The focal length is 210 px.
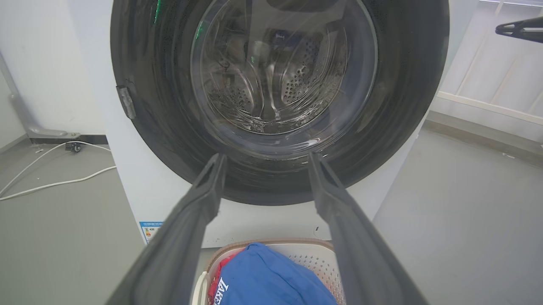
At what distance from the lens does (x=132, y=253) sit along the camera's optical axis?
0.562 m

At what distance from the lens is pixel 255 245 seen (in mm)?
438

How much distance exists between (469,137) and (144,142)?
6.264ft

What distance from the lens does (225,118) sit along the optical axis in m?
0.399

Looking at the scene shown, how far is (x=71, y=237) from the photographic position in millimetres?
585

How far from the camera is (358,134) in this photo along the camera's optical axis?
39.4 centimetres

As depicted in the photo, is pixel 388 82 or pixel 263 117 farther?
pixel 263 117

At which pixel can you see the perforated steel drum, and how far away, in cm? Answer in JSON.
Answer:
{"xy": [297, 84], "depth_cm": 39.8}

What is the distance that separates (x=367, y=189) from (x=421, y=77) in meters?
0.287

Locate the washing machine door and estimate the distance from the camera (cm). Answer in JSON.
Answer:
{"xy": [403, 84], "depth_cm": 33.8}

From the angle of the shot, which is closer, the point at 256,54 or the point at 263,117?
the point at 256,54

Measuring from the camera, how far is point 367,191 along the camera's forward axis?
0.517 metres

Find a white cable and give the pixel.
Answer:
[55, 183]

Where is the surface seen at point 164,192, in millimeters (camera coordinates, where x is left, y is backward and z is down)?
(223, -439, 96)

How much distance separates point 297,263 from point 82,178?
2.861 feet

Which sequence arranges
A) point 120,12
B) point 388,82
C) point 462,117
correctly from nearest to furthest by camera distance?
point 120,12, point 388,82, point 462,117

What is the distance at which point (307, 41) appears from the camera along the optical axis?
35.3 centimetres

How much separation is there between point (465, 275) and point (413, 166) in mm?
566

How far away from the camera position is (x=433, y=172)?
3.325 ft

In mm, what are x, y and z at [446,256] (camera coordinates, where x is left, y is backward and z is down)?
(-558, -634, 347)
